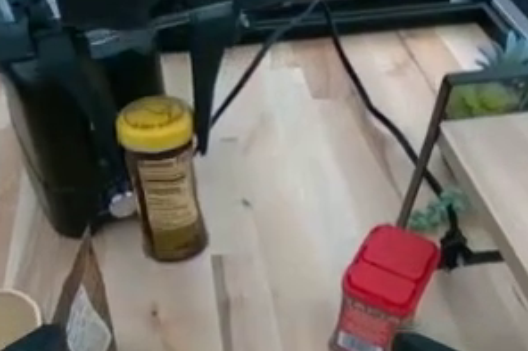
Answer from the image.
(1) Is there more horizontal room between the brown spice packet @ 82,319 and the right edge of the photo than between it and the left edge?
[A] no [B] yes
Solution: B
(2) Scanning this photo from bottom to top, which do you reach first, the brown spice packet @ 82,319 or the spice jar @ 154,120?
[A] the brown spice packet [B] the spice jar
Solution: A
(3) If the spice jar slid sideways at a constant speed, which way, left or right, would get it out of the photo sooner?
[A] right [B] left
Solution: B
